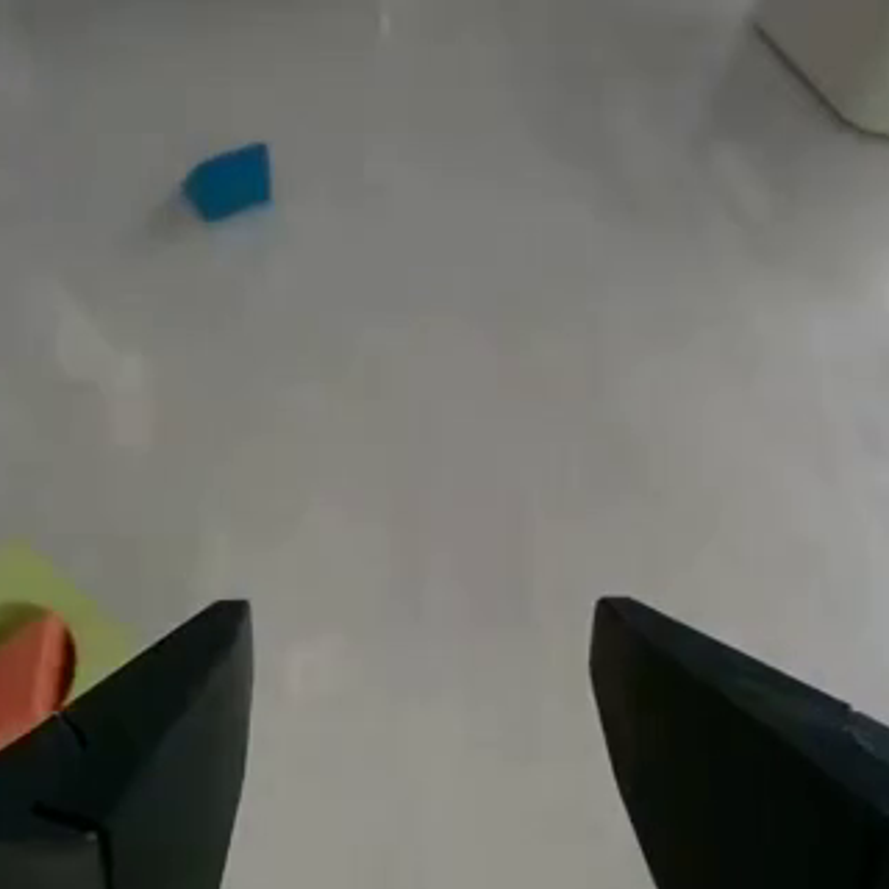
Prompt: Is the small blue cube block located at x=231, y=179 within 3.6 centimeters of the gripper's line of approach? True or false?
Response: False

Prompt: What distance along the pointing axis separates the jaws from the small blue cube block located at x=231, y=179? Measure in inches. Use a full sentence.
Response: The forward offset of the small blue cube block located at x=231, y=179 from the gripper's fingertips along the tool axis is 11.2 inches.

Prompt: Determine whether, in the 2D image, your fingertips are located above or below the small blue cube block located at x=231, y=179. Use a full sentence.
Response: The fingertips appear below the small blue cube block located at x=231, y=179 in the 2D image.

